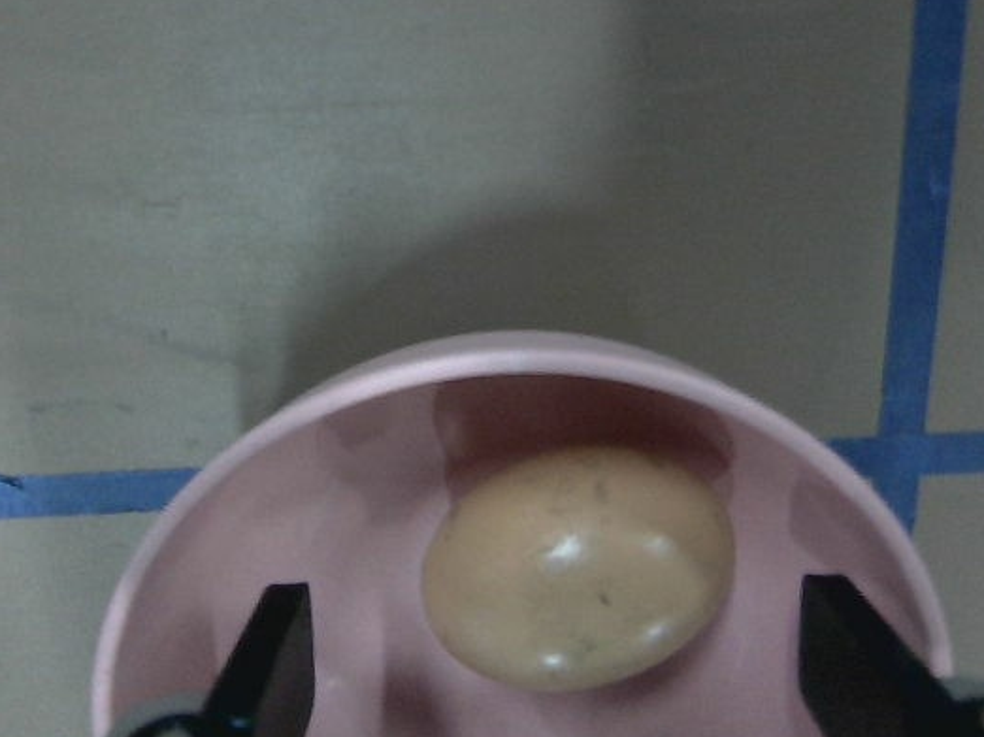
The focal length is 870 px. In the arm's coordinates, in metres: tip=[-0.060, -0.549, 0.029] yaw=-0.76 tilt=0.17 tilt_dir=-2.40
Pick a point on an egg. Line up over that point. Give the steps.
Egg: at (577, 564)
Spot straight below the gripper: (549, 606)
Error right in the image: about 0.006 m
Error up in the image: about 0.008 m
Image right, in the arm's axes = (cos(yaw), sin(yaw)) = (cos(-0.76), sin(-0.76)) = (0.725, -0.689)
Image up, in the arm's axes = (-sin(yaw), cos(yaw)) = (0.689, 0.725)
Move = error right * image right + error up * image up = 0.006 * (0.725, -0.689) + 0.008 * (0.689, 0.725) = (0.010, 0.002) m
Goal = tip + move = (-0.060, -0.549) + (0.010, 0.002) = (-0.050, -0.547) m
Length of the move = sqrt(0.010^2 + 0.002^2) = 0.010 m
Lined up before moving (within 0.02 m)? 0.010 < 0.02, so yes
